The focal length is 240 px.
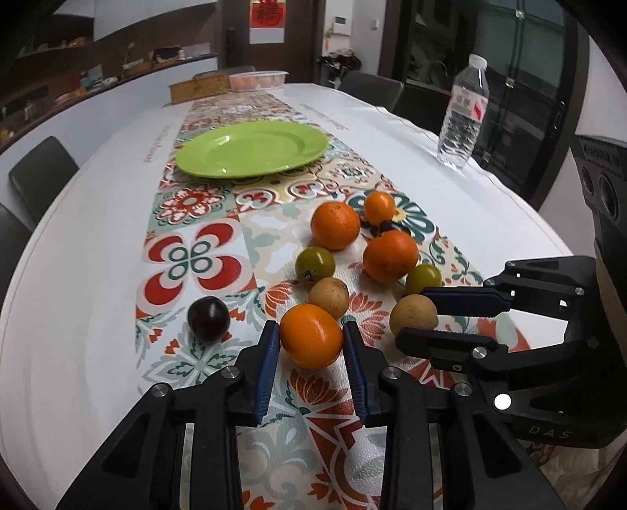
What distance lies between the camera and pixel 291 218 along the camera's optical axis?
0.217 metres

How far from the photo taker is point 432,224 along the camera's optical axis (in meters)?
0.228

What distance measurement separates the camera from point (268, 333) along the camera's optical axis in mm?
108

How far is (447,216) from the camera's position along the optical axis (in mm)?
242

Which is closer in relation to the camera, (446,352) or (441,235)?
(446,352)

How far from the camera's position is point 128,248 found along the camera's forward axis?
185 mm

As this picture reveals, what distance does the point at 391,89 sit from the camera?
588 millimetres

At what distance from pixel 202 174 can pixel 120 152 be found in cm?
38.3

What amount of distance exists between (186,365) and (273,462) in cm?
7.7

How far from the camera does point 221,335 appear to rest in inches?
5.15

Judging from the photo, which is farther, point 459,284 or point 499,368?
point 459,284

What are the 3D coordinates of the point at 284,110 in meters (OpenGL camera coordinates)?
(-0.066, 0.383, -0.503)

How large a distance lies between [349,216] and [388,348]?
0.324ft

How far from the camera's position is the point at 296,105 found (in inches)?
21.84

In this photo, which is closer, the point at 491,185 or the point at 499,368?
the point at 499,368

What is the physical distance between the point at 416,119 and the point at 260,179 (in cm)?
229.1

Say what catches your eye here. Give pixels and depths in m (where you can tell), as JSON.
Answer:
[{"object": "water bottle", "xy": [463, 114]}, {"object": "wooden box", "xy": [198, 88], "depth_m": 0.709}, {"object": "green plate", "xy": [251, 149], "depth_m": 0.311}, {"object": "plastic basket", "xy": [257, 81], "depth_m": 0.762}, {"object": "patterned table runner", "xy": [196, 259], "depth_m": 0.180}]

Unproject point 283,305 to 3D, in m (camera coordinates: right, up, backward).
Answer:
(-0.018, -0.026, -0.157)
